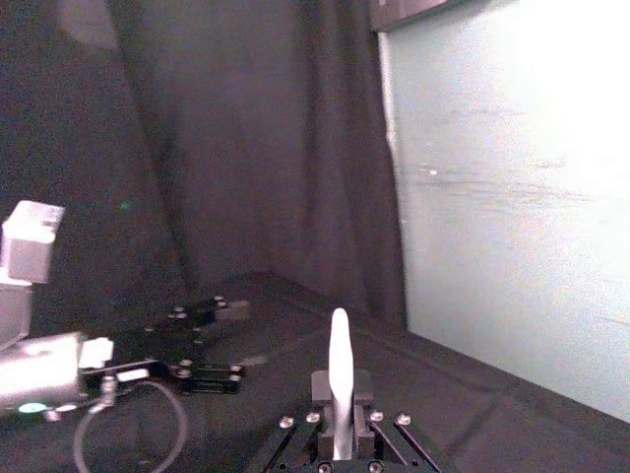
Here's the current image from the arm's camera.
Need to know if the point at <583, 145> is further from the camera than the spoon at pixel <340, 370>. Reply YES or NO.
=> YES
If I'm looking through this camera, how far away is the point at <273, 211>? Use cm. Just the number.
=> 79.4
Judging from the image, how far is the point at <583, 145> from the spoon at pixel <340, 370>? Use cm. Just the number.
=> 59.6
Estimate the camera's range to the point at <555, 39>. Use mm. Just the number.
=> 545
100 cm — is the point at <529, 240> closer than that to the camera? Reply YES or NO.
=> YES
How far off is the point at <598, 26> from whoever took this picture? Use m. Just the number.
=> 0.505
